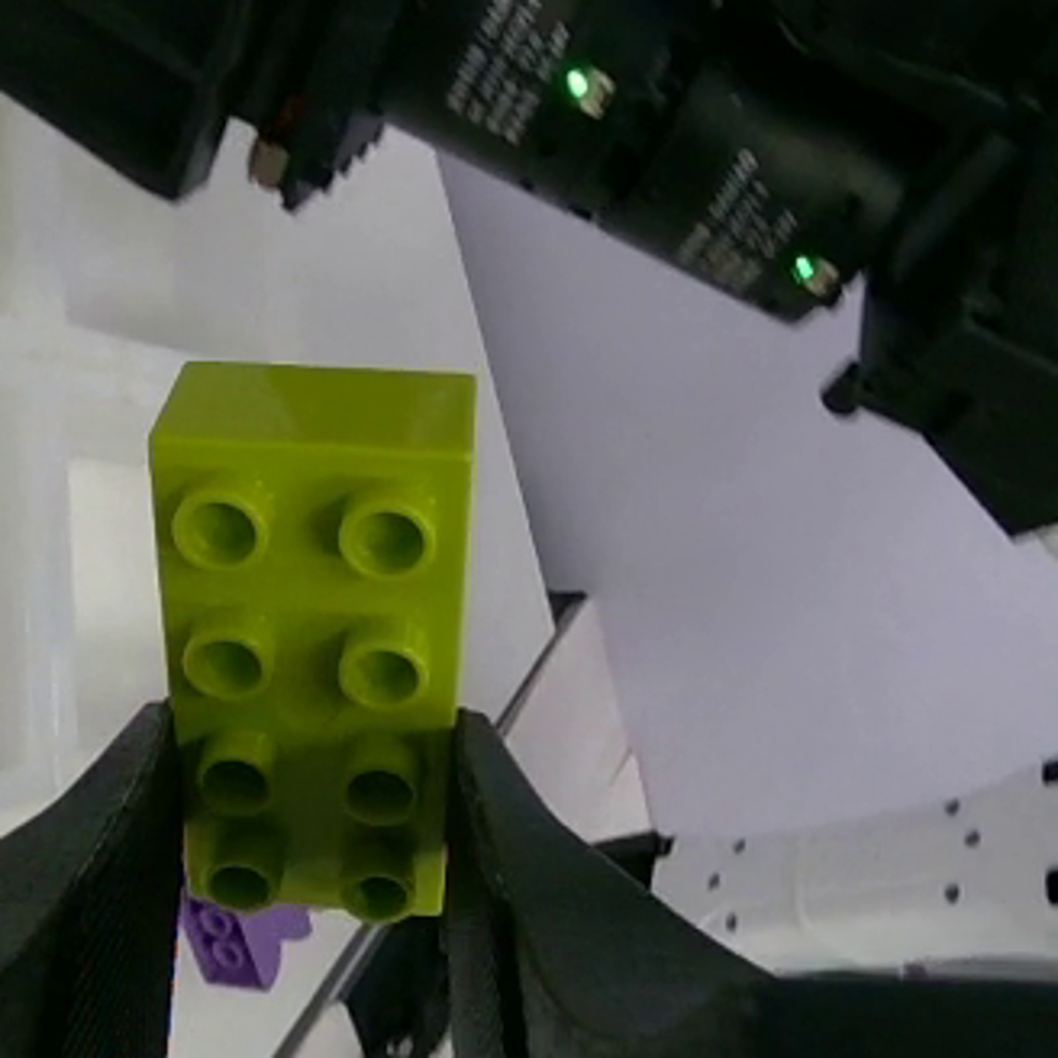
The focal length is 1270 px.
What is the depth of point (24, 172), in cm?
34.5
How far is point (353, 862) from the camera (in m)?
0.096
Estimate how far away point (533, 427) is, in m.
0.832
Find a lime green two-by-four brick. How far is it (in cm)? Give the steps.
Pixel: (314, 553)
Edges: (165, 636), (458, 648)
Apparent span = sqrt((458 - 165)**2 + (648 - 636)**2) = 293 px
Physical span ~ 3.0 cm
Depth = focal length * physical span / apparent span = 1270 * 3.0 / 293 = 13.0 cm
